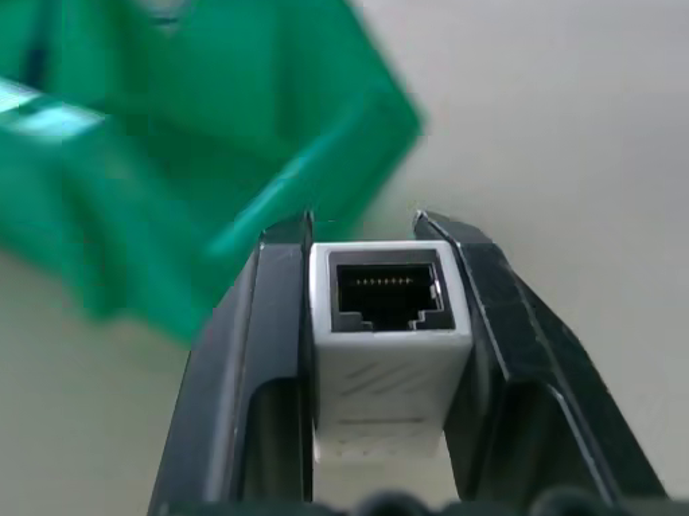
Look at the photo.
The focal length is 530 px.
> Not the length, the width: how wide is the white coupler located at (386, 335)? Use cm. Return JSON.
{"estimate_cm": 1.9}
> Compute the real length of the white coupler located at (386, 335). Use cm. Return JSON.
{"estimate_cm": 3.2}
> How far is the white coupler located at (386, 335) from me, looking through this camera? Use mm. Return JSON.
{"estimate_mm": 64}
